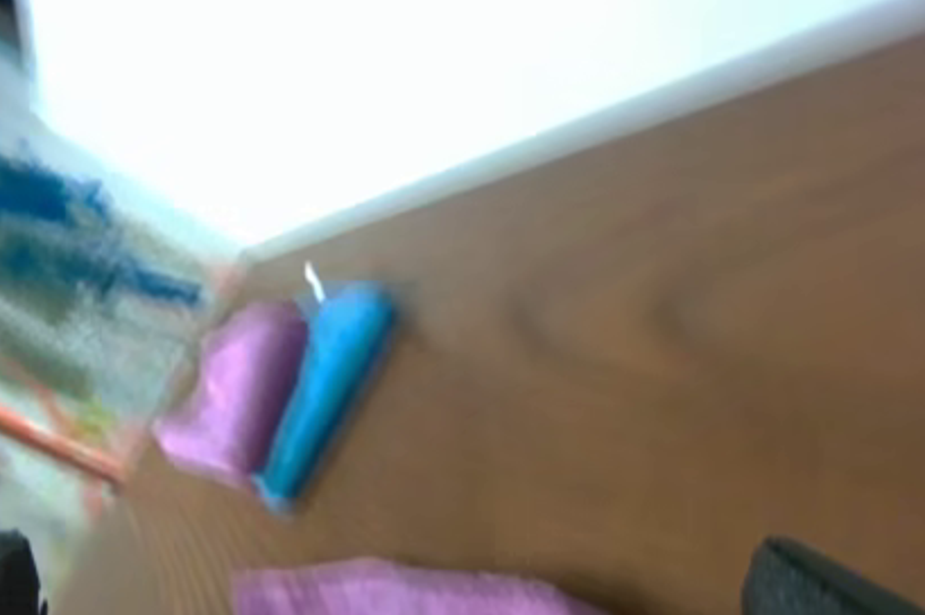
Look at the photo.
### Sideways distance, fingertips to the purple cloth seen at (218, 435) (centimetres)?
10.4 centimetres left.

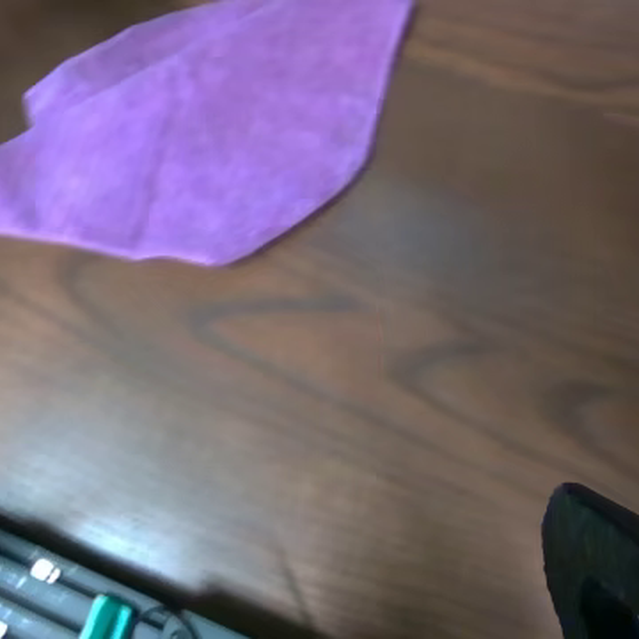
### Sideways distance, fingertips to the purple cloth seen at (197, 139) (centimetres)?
4.4 centimetres left.

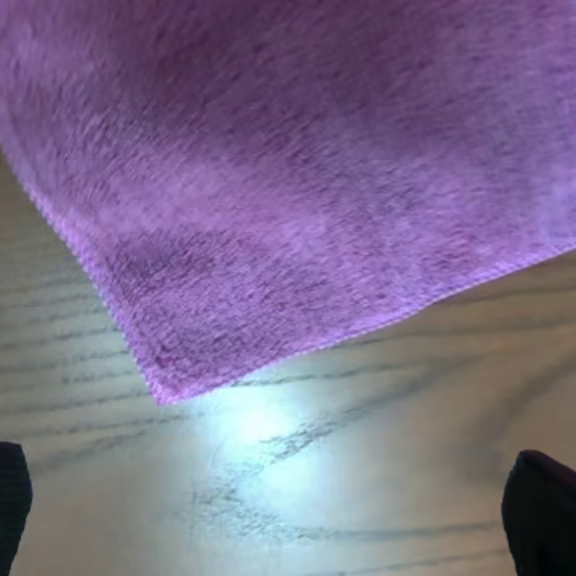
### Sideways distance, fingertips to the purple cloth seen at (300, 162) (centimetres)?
1.1 centimetres right.

